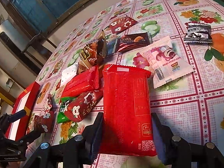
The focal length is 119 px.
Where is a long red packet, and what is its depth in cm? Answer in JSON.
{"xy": [126, 105], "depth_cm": 11.6}
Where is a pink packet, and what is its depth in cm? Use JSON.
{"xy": [166, 61], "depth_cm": 13.8}
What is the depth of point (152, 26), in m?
0.244
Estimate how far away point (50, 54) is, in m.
1.345
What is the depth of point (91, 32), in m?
0.442
